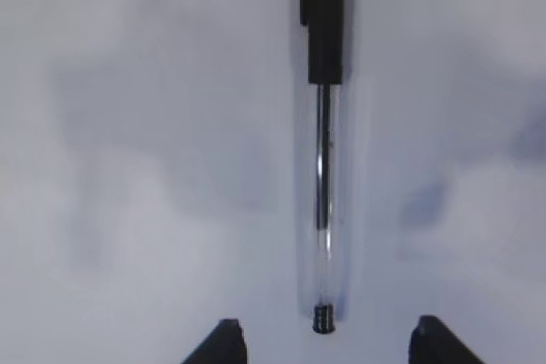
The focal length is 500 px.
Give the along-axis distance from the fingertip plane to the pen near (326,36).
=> That'd be 6.1 centimeters.
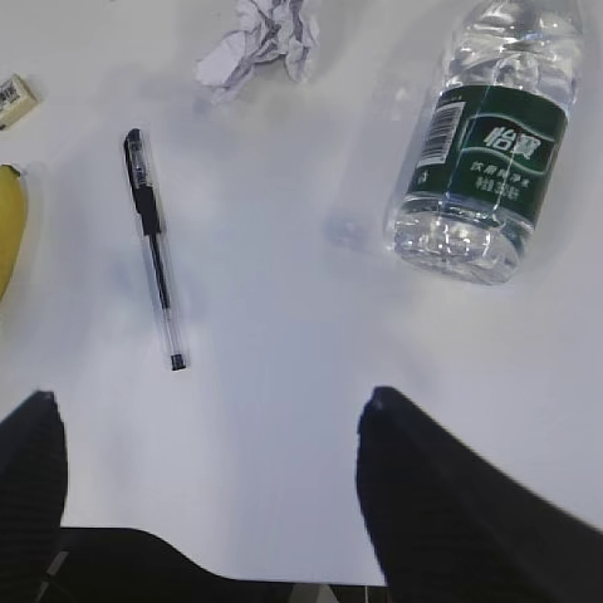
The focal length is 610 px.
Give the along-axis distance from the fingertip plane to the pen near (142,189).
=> That'd be 26.6 centimeters.
